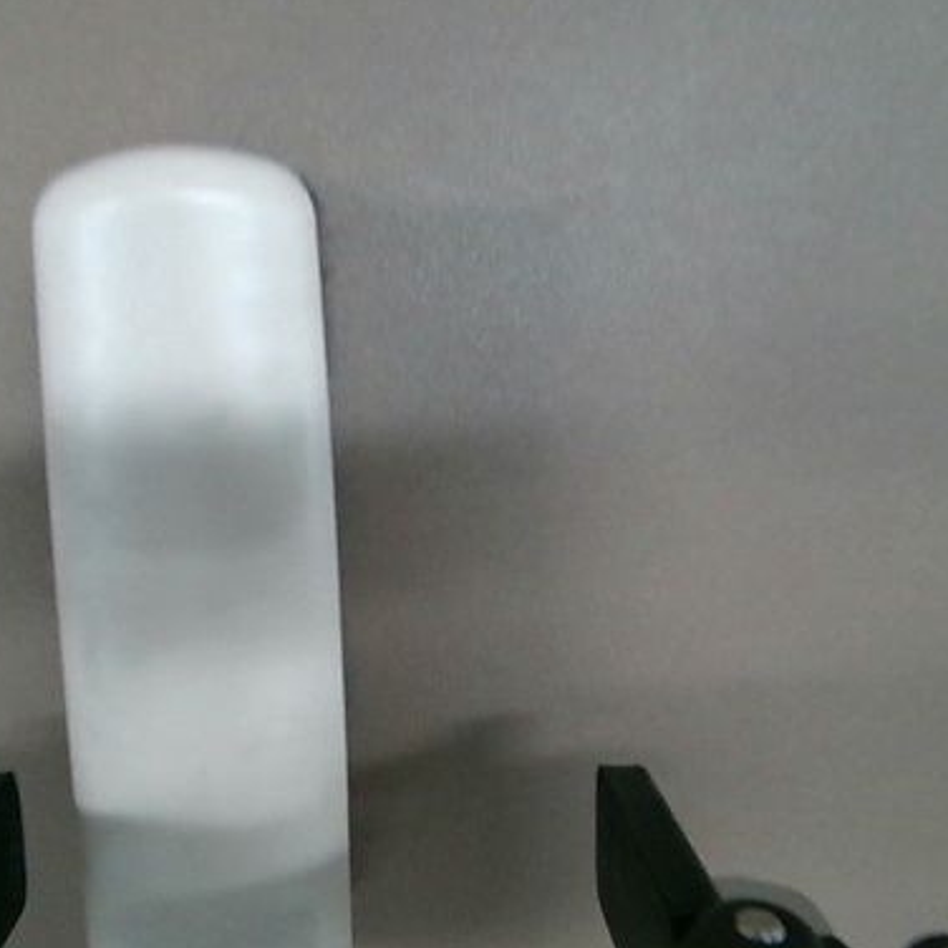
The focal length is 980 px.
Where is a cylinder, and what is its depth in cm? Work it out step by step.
Location: (180, 301)
Opposite edges: (58, 602), (337, 585)
Apparent size = √((337 - 58)² + (602 - 585)²) = 280 px
Actual size ≈ 4.0 cm
Depth = focal length · actual size / apparent size = 980 · 4.0 / 280 = 14.0 cm
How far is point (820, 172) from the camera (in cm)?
17.1
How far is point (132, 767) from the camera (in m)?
0.136
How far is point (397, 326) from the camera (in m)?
0.174
